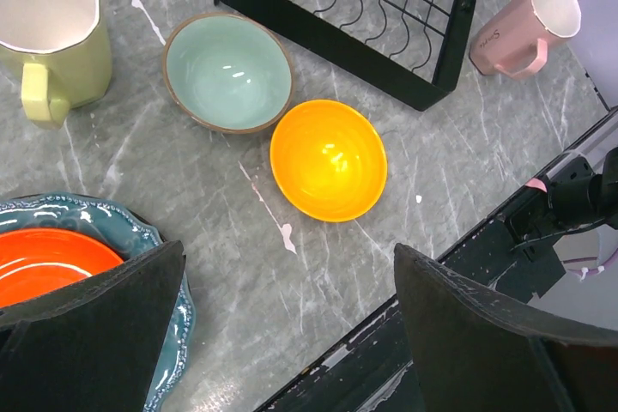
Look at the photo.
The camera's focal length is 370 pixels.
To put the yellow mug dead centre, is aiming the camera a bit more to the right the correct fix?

no

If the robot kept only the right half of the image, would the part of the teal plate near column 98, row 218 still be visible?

no

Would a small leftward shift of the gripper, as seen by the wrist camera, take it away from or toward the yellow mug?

toward

